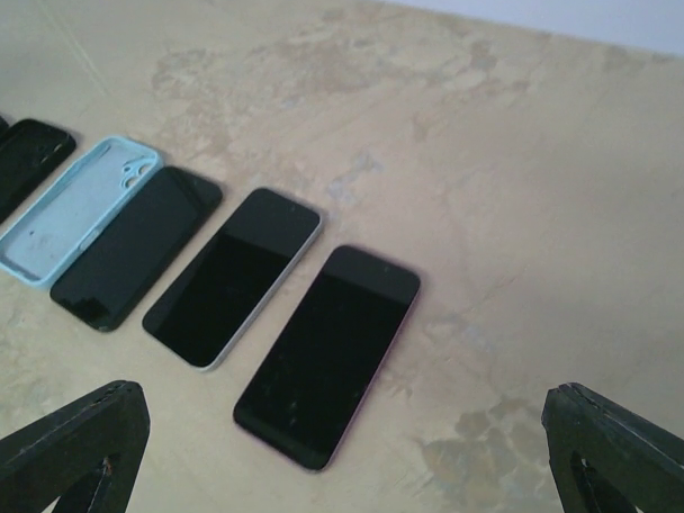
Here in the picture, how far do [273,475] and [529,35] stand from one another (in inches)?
18.10

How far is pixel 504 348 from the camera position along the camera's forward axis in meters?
0.286

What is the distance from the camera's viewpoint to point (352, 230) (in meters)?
0.346

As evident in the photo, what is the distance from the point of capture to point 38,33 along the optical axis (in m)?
0.545

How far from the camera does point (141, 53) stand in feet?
1.636

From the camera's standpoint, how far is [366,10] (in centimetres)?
49.3

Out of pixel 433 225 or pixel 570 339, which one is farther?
pixel 433 225

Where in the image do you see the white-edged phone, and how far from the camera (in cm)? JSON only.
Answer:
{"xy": [232, 277], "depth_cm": 32.6}

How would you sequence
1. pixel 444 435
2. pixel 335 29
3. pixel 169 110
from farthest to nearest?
pixel 335 29
pixel 169 110
pixel 444 435

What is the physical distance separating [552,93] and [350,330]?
0.290 m

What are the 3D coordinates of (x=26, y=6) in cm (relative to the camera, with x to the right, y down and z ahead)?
(-42.2, -33.4, 58.2)

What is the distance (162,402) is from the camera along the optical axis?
292mm

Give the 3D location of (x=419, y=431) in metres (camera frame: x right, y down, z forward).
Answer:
(0.047, 0.106, 0.267)

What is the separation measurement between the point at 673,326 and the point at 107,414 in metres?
0.326

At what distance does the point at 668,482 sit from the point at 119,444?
9.3 centimetres

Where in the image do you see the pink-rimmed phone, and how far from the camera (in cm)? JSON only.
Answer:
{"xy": [329, 353], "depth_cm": 28.8}

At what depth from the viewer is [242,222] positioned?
34.9 cm

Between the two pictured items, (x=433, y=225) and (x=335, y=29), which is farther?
(x=335, y=29)

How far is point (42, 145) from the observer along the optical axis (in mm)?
432
